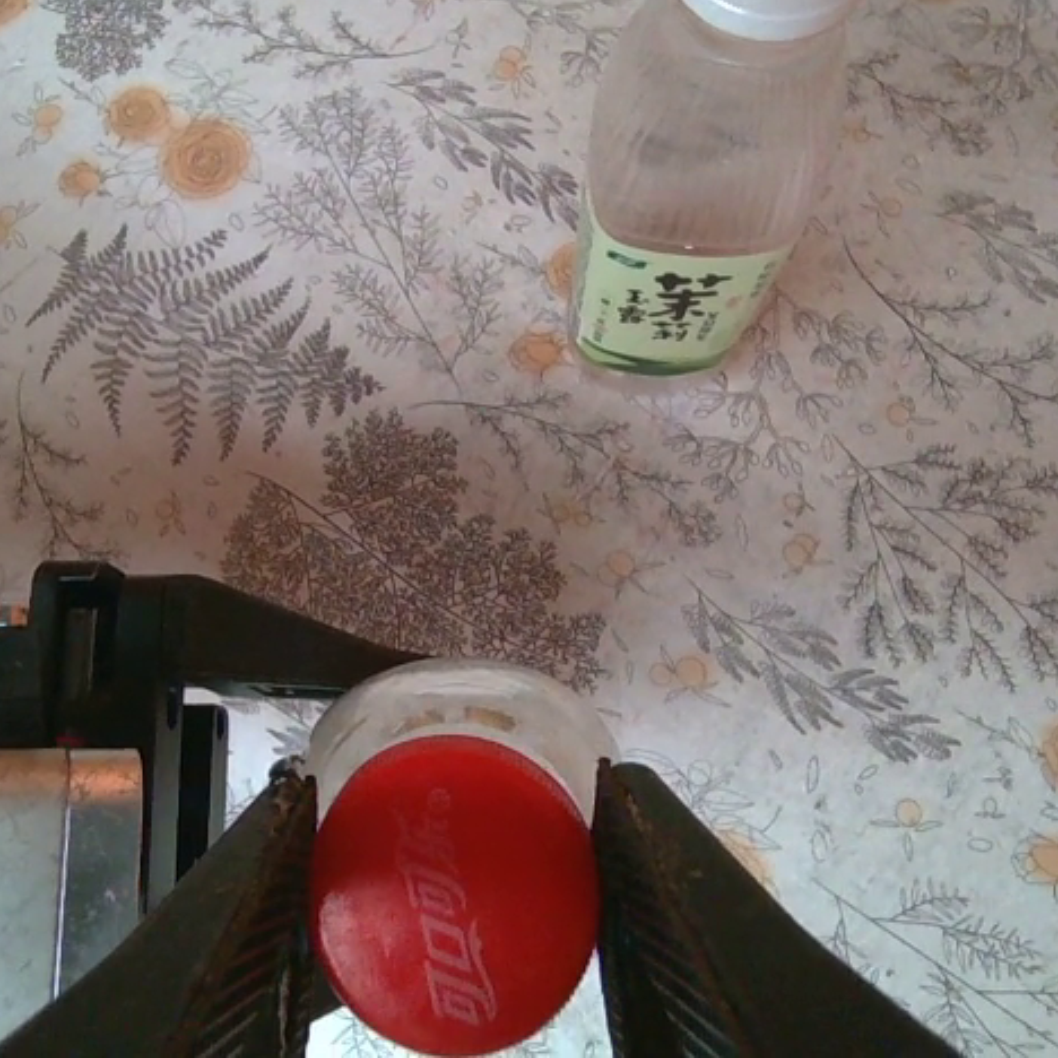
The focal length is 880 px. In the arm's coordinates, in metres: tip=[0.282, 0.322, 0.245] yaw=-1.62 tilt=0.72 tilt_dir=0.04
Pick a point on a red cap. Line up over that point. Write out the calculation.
Red cap: at (455, 928)
Spot straight below the gripper: (453, 818)
Gap right in the picture ≈ 0.000 m
Gap up in the picture ≈ -0.009 m
Picture right, in the arm's axes = (cos(yaw), sin(yaw)) = (cos(-1.62), sin(-1.62)) = (-0.049, -0.999)
Picture up, in the arm's axes = (-sin(yaw), cos(yaw)) = (0.999, -0.049)
Move = gap right · picture right + gap up · picture up = 0.000 · (-0.049, -0.999) + (-0.009) · (0.999, -0.049) = (-0.009, 0.000) m
Goal = tip + move = (0.282, 0.322) + (-0.009, 0.000) = (0.273, 0.322) m
Length of the move = √((-0.009)² + 0.000²) = 0.009 m
Lined up already (within 0.02 m)? 0.009 < 0.02, so yes
